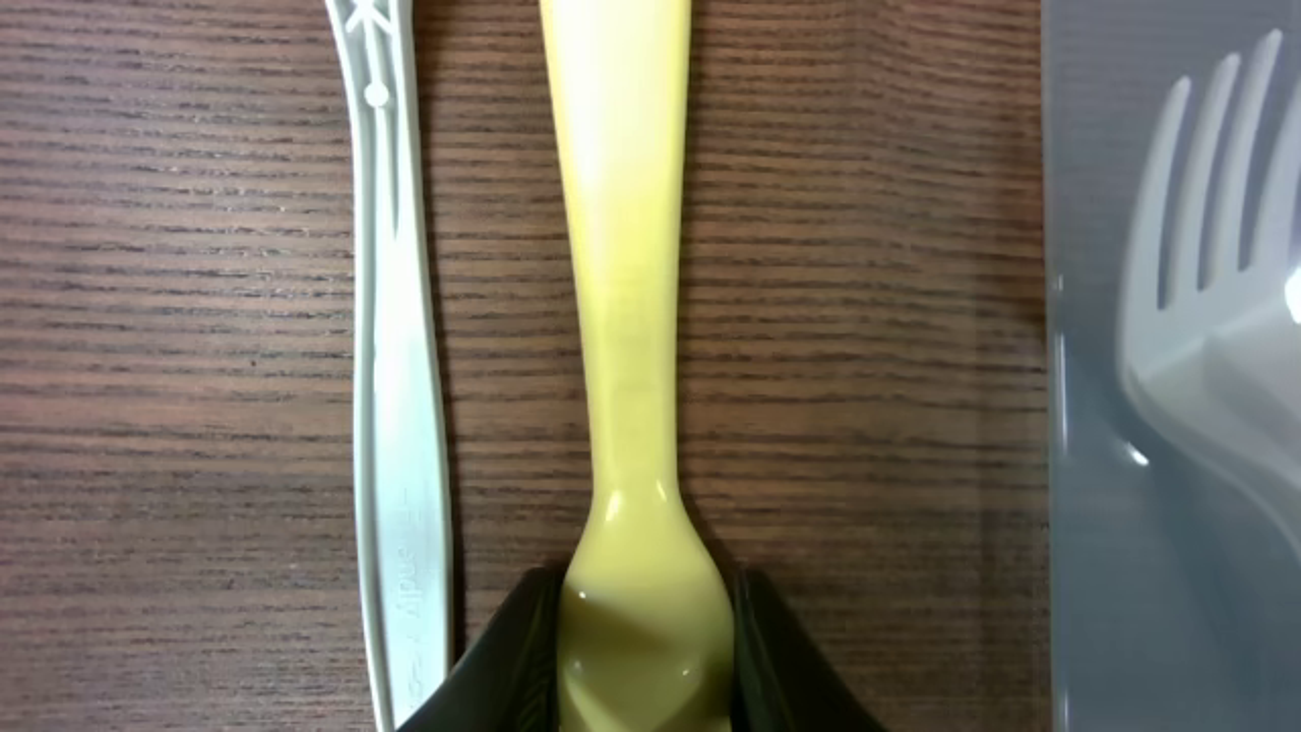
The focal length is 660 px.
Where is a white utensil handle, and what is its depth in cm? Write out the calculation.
Location: (399, 458)
Opposite edges: (357, 365), (434, 361)
Apparent size = √((434 - 357)² + (365 - 361)²) = 77 px
True size ≈ 1.1 cm
Depth = focal length · true size / apparent size = 660 · 1.1 / 77 = 9.4 cm
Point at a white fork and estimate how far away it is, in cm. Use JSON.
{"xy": [1208, 348], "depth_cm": 9.7}
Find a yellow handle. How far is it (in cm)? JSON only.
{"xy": [616, 41], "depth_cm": 8.7}
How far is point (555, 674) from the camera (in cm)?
8.6
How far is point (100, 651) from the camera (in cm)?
9.7
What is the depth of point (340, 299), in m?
0.096
